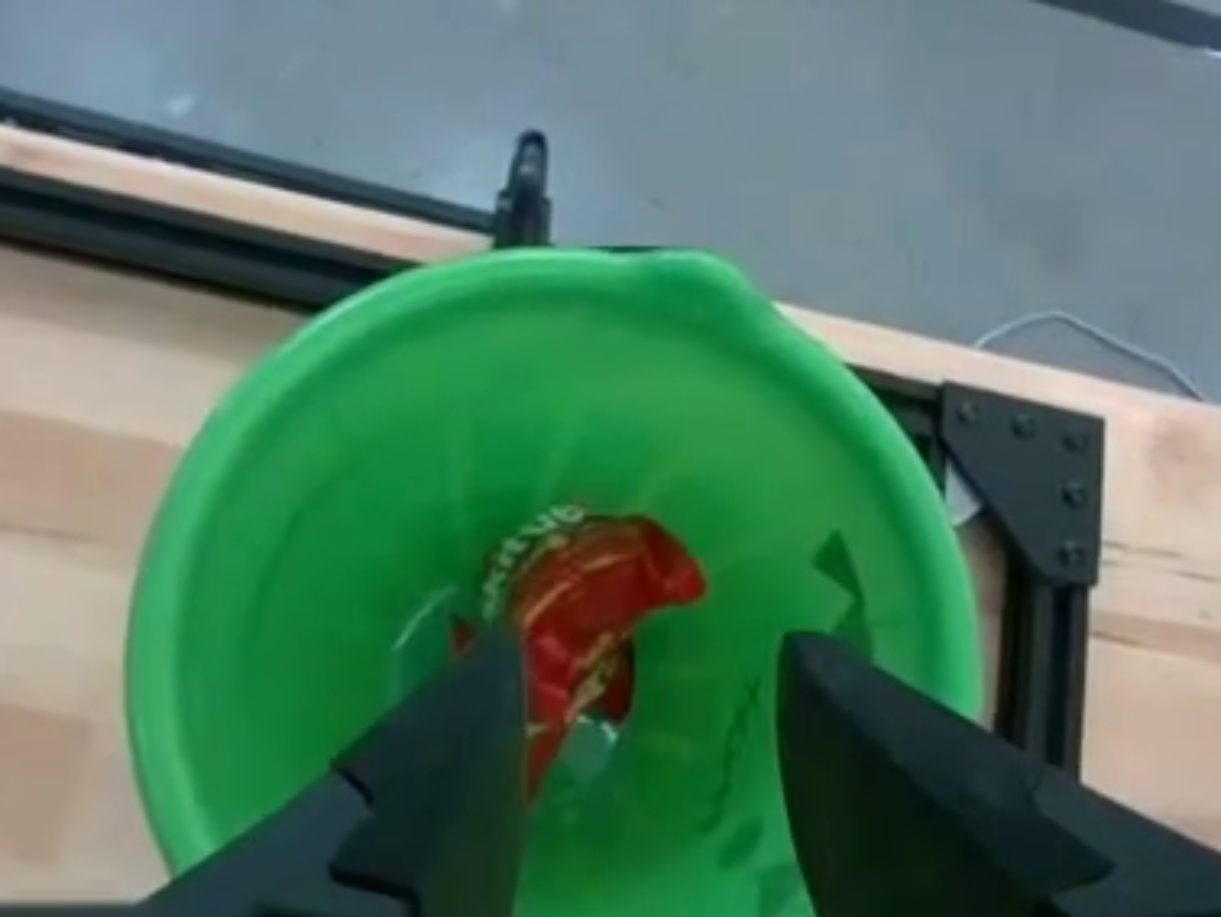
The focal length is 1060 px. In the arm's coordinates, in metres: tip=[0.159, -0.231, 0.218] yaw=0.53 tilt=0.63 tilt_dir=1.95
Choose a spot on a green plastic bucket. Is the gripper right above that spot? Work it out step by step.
Green plastic bucket: at (675, 876)
Going straight down, the gripper lands at: (536, 759)
Error right in the image ≈ 0.033 m
Error up in the image ≈ -0.031 m
Image right, in the arm's axes = (cos(yaw), sin(yaw)) = (cos(0.53), sin(0.53)) = (0.863, 0.506)
Image up, in the arm's axes = (-sin(yaw), cos(yaw)) = (-0.506, 0.863)
Move = error right × image right + error up × image up = 0.033 × (0.863, 0.506) + (-0.031) × (-0.506, 0.863) = (0.044, -0.010) m
Target = tip + move = (0.159, -0.231) + (0.044, -0.010) = (0.203, -0.241) m
Length of the move = √(0.044² + (-0.010)²) = 0.045 m
Lined up (within 0.02 m)? 0.045 ≥ 0.02, so no
